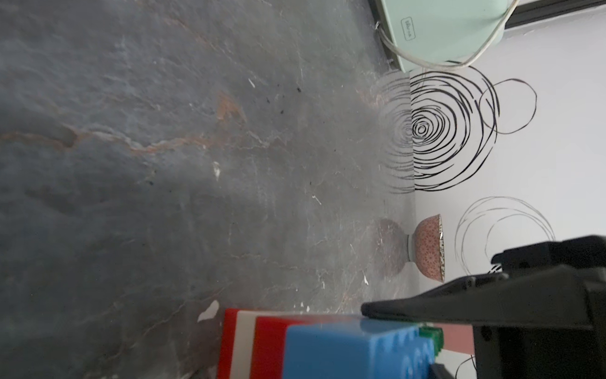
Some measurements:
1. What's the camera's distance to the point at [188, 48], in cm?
12.6 centimeters
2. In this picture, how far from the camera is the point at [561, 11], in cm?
66.7 centimeters
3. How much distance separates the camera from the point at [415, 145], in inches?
30.5 inches
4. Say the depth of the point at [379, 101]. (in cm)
43.4 centimeters
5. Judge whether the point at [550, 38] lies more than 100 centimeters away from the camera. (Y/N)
N
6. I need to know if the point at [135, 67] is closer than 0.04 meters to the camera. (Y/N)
N
